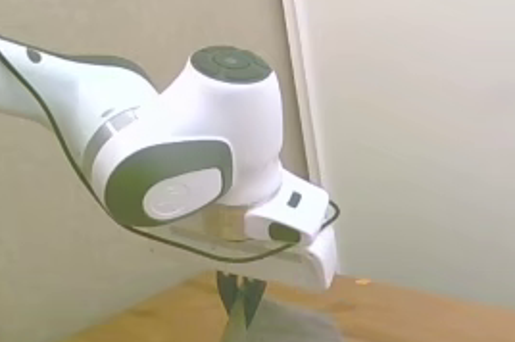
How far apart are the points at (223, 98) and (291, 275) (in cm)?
22.9
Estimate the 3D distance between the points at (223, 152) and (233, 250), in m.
0.17
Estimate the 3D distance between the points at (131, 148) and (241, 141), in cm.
9.3
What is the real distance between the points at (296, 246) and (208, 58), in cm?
20.4
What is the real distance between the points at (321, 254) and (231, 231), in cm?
9.1
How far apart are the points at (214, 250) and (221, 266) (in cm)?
2.2
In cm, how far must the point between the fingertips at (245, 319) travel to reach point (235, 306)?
3.6
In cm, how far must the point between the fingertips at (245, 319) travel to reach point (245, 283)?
7.8
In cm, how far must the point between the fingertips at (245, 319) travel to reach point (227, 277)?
8.1
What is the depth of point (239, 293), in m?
0.82
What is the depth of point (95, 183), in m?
0.62
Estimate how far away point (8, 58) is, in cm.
59.8
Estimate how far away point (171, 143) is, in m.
0.61
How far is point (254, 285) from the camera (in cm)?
80.4
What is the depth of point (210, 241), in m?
0.77
